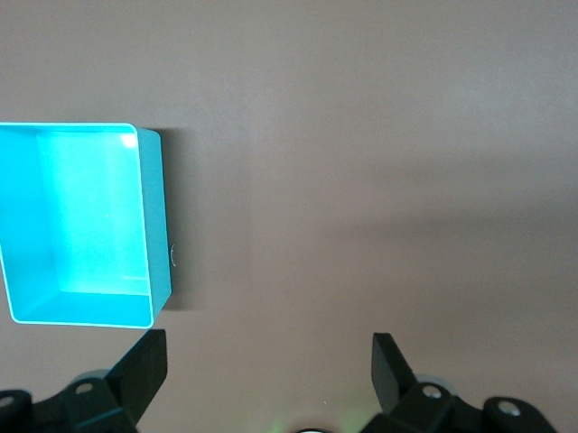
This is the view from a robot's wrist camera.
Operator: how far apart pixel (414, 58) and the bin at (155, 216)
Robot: 19.2 inches
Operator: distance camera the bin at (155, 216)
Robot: 22.8 inches
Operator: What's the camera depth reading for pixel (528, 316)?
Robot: 24.6 inches
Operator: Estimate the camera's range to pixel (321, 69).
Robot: 21.9 inches
